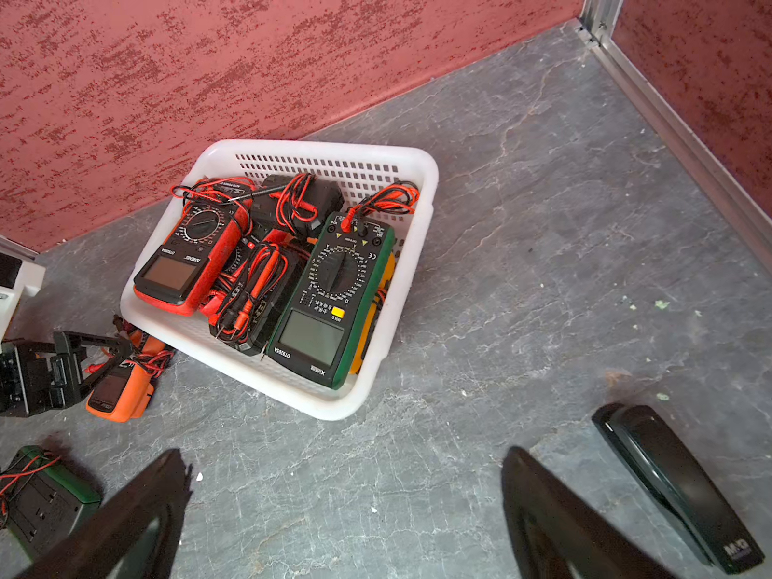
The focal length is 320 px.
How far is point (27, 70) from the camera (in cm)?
45.6
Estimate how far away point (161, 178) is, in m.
0.65
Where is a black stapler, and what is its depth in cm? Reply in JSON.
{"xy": [648, 447], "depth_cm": 23.4}
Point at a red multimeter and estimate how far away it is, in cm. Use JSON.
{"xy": [175, 280], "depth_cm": 37.9}
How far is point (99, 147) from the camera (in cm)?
57.1
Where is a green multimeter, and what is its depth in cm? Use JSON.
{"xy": [316, 338], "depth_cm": 32.5}
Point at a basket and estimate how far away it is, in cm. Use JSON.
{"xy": [365, 167], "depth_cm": 37.5}
